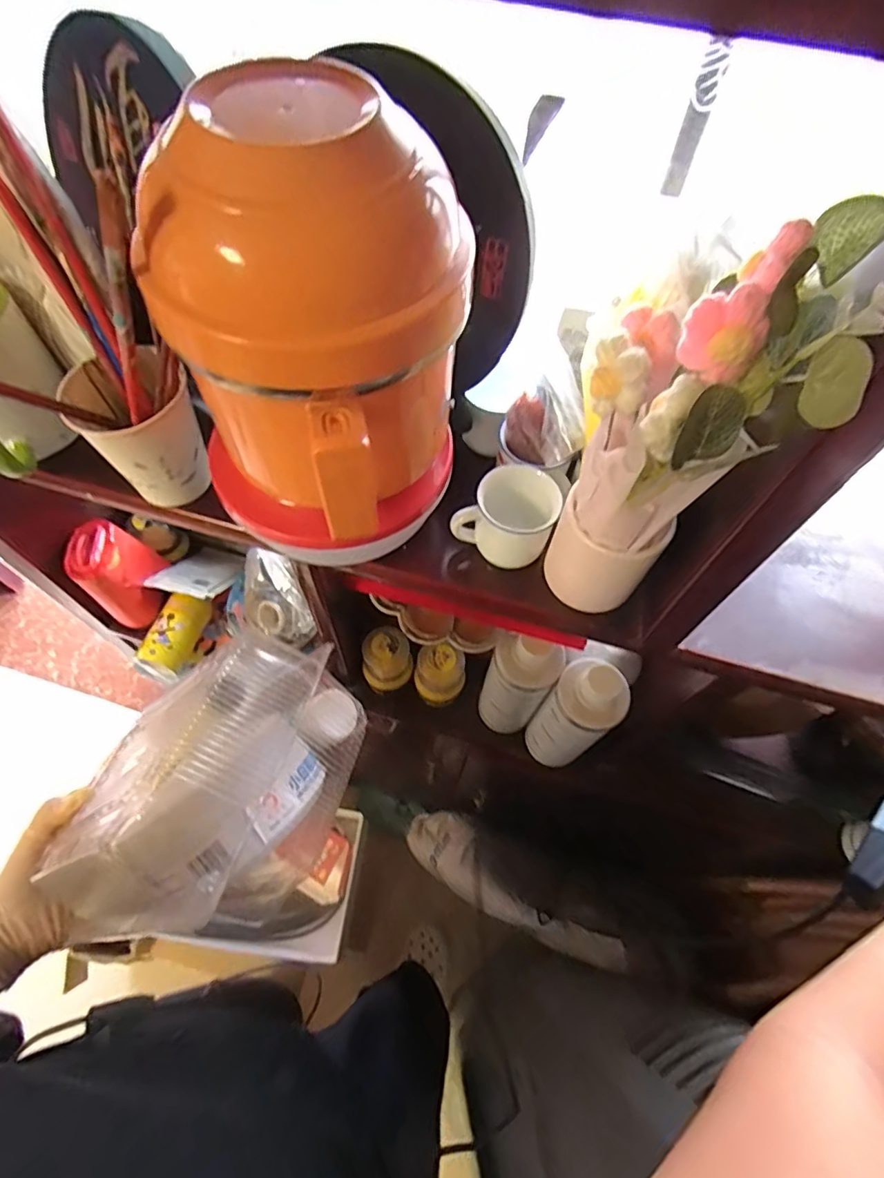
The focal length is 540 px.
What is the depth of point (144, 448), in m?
0.34
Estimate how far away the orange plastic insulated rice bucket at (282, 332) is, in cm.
26.6
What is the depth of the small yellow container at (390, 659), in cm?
59.7
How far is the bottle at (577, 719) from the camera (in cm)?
51.7
